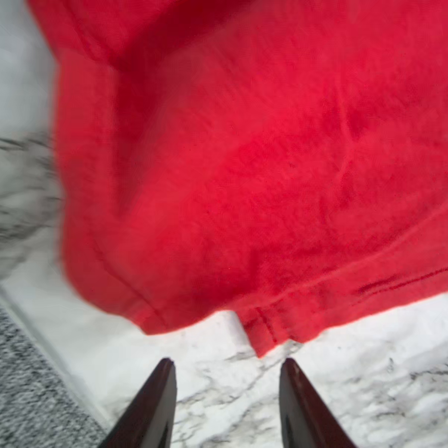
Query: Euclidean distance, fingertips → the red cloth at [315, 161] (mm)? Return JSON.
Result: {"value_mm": 85}
